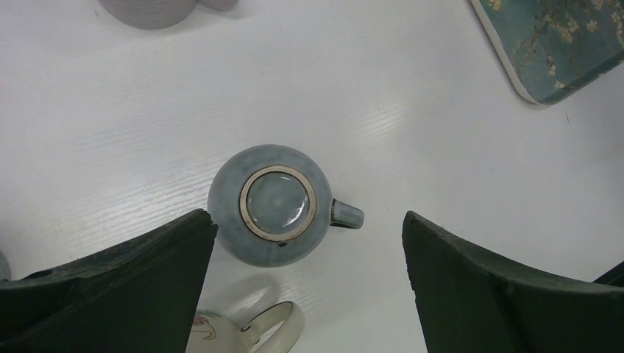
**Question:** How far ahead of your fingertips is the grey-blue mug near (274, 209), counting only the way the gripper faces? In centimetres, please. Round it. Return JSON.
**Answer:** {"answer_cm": 4}

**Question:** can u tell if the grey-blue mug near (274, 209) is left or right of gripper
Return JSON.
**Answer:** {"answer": "left"}

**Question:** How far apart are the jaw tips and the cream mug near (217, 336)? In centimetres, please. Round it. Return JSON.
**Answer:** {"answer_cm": 14}

